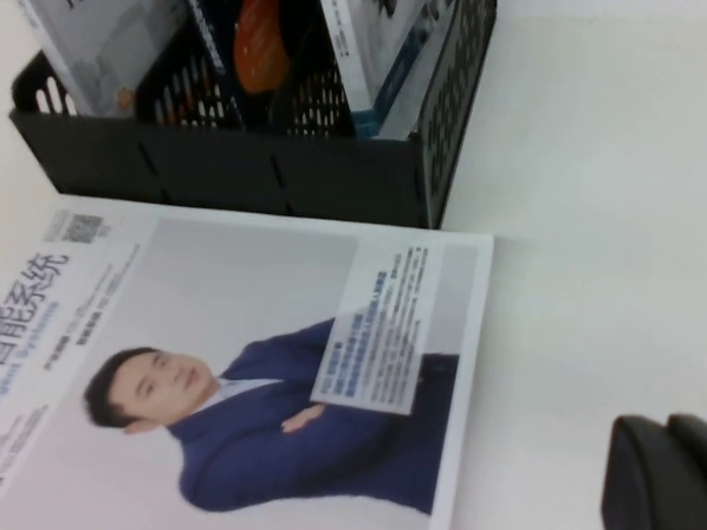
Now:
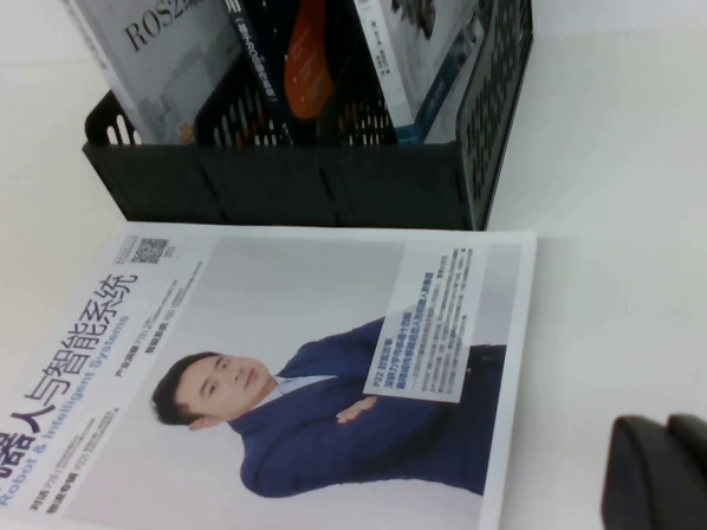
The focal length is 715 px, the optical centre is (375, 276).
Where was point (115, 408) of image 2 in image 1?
[43, 406]
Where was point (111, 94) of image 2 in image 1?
[42, 54]
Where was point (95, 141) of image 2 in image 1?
[23, 107]
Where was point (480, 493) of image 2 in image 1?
[428, 512]
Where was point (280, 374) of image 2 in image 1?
[223, 375]
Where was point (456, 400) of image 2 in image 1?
[407, 412]
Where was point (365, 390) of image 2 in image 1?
[313, 398]
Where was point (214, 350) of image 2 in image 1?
[152, 346]
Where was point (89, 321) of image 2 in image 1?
[15, 305]
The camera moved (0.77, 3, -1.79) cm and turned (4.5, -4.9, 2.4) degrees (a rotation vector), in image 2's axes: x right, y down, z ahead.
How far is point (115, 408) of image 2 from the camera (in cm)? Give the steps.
In image 1: (43, 406)
Lens distortion: small
With the camera's turn undone = (43, 406) rotated by (-4.5, 4.9, -2.4) degrees = (116, 472)
Parallax in y = 472 − 408 = 64 px
Pixels from centre = 472 − 276 = 196 px
Depth = (focal length × move down − pixels from centre × move ahead) ÷ parallax = (715 × 3 − 196 × (-1.79)) ÷ 64 = (2145 − (-350.84)) ÷ 64 = 2495.84 ÷ 64 = 39.0 cm
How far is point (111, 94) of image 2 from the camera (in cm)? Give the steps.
In image 1: (42, 54)
Lens distortion: small
With the camera's turn undone = (42, 54) rotated by (-4.5, 4.9, -2.4) degrees = (112, 133)
Parallax in y = 133 − 94 = 39 px
Pixels from centre = 133 − 276 = -143 px
Depth = (focal length × move down − pixels from centre × move ahead) ÷ parallax = (715 × 3 − (-143) × (-1.79)) ÷ 39 = (2145 − 255.97) ÷ 39 = 1889.03 ÷ 39 = 48.4 cm
